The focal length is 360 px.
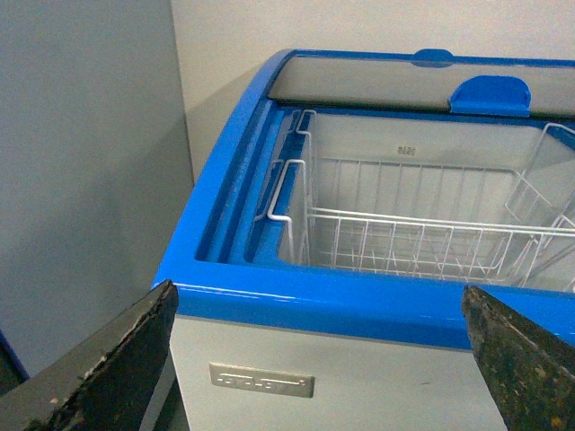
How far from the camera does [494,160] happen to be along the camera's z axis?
0.683 m

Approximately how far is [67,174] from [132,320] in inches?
18.56

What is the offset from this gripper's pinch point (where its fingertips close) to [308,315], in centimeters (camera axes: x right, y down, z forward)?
(0.3, 3.3, 10.3)

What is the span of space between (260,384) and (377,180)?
1.839 ft

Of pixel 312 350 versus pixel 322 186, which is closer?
pixel 312 350

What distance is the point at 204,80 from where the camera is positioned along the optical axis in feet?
2.470

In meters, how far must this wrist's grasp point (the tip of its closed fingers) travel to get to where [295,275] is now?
0.113

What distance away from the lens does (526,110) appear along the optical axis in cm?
38.5

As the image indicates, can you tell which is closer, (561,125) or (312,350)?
(312,350)

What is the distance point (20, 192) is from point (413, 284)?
42.8 cm

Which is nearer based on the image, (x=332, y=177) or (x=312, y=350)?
(x=312, y=350)

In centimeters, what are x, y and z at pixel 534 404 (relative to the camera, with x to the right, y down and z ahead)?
(5.2, 3.9, 7.5)

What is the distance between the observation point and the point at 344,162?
0.720m

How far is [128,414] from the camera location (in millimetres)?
77

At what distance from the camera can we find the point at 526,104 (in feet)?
1.264

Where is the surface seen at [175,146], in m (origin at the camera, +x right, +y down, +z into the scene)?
(-0.239, -0.159, 0.769)

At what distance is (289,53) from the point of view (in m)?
0.621

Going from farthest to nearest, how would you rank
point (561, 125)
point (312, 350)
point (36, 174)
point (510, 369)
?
point (561, 125) > point (36, 174) > point (312, 350) > point (510, 369)

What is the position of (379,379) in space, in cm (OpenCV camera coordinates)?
(5.9, 10.2, 22.9)

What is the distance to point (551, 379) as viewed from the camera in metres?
0.071

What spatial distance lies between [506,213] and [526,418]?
74.0 centimetres

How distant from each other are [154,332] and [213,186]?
0.199m

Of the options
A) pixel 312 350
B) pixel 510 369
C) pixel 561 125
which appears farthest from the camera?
pixel 561 125

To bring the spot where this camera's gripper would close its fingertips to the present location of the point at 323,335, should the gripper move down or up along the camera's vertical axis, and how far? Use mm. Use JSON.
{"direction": "down", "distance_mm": 47}

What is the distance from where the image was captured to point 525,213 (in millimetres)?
652

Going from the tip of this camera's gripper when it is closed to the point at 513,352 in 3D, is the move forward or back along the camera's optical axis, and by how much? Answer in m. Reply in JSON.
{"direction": "back", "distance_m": 0.021}

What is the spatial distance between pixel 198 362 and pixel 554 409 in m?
0.216
